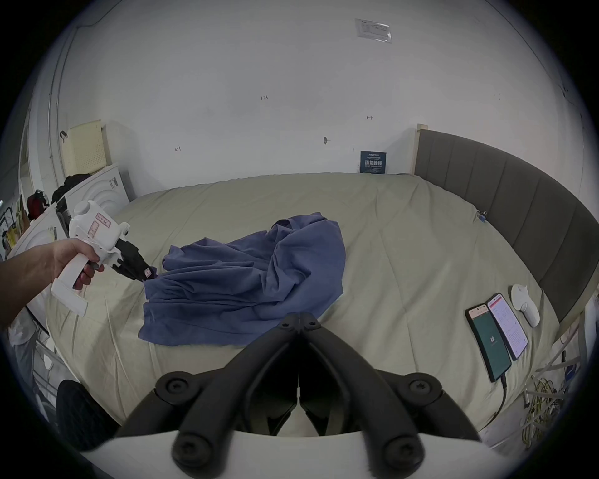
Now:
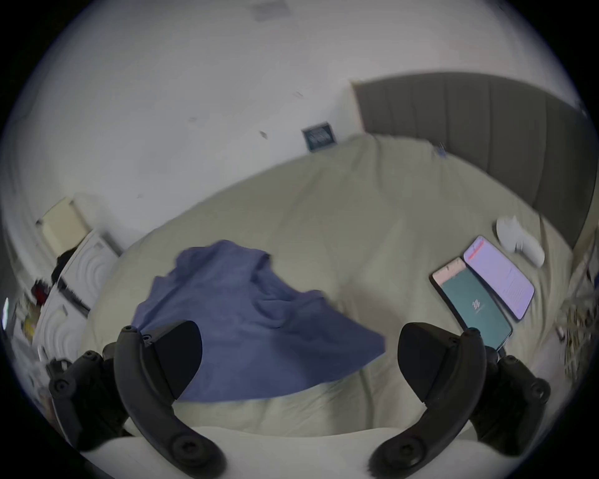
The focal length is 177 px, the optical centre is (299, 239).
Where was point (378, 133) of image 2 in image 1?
[429, 181]
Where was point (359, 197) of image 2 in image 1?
[416, 232]
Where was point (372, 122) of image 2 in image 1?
[427, 169]
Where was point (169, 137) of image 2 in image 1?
[234, 105]
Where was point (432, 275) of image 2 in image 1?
[468, 311]
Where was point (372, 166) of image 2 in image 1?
[425, 209]
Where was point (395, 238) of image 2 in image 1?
[444, 274]
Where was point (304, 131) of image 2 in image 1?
[363, 153]
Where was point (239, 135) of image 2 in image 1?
[303, 132]
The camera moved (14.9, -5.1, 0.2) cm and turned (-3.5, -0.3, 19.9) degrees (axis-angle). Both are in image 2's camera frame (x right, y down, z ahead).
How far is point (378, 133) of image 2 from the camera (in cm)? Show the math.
In image 1: (429, 181)
Lens distortion: too large to triangulate
Depth ≈ 73.4 cm
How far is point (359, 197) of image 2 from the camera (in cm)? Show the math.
In image 1: (416, 232)
Lens distortion: too large to triangulate
Depth ≈ 42.1 cm
